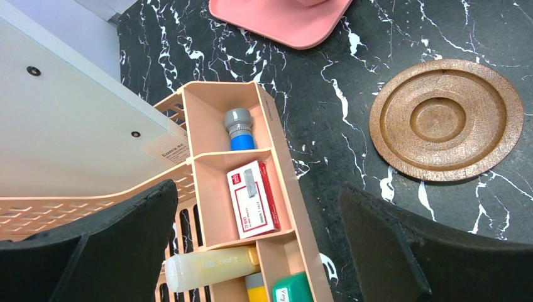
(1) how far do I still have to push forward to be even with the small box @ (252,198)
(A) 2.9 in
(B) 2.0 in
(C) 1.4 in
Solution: (B) 2.0 in
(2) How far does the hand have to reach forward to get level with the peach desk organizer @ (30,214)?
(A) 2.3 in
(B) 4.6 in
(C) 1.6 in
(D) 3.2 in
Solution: (C) 1.6 in
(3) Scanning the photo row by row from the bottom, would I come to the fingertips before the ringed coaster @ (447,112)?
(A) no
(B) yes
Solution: (B) yes
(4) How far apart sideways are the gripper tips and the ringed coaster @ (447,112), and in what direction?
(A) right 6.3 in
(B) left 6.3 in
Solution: (A) right 6.3 in
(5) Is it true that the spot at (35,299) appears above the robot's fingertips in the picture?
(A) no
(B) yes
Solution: (A) no
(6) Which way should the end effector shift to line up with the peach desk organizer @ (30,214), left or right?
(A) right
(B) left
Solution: (B) left
